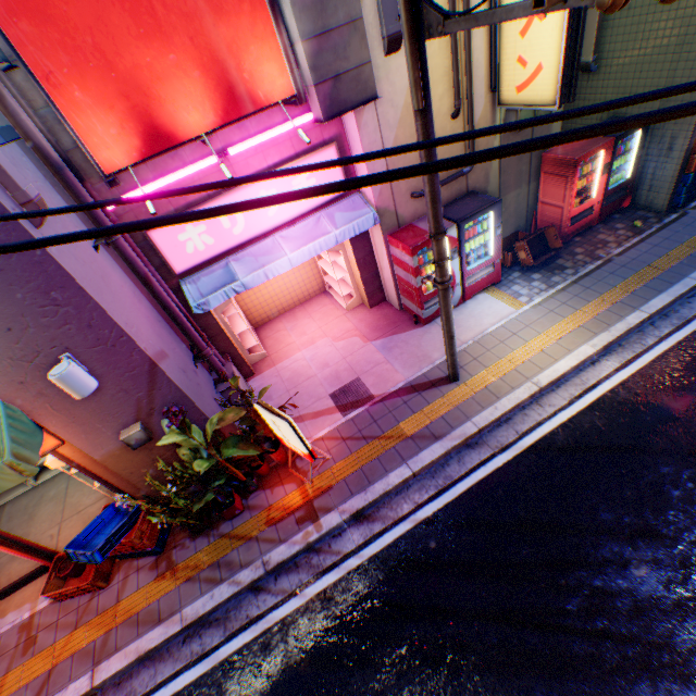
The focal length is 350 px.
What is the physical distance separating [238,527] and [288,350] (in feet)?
14.1

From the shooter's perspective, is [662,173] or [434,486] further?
[662,173]

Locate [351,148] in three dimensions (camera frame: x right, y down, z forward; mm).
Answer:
(73, -3815, 6652)

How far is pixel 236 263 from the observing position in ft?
21.9

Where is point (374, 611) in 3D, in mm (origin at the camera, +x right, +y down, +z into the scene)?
(368, 3638, 4801)

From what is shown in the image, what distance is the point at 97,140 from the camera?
4531 mm

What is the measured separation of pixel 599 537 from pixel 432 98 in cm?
757

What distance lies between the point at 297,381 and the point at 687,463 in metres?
6.86

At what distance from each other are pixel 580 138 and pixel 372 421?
19.7 ft

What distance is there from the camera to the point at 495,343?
726 cm

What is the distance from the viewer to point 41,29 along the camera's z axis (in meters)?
3.86

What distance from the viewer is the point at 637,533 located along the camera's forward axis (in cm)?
460

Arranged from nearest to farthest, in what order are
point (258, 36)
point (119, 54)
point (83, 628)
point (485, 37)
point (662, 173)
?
point (119, 54) < point (258, 36) < point (83, 628) < point (485, 37) < point (662, 173)

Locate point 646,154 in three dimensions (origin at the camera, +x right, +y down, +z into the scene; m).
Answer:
(7.18, -4.64, 8.37)

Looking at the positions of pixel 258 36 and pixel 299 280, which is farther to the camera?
pixel 299 280

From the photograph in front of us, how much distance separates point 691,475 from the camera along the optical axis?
192 inches

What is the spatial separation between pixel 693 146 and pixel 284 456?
12.1m

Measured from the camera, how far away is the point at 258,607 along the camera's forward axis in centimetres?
523

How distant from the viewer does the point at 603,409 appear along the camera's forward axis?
5875 millimetres

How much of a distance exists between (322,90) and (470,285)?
499 cm

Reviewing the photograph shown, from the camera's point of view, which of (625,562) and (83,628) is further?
(83,628)

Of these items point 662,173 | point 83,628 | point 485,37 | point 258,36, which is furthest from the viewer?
point 662,173

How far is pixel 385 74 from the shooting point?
19.2ft
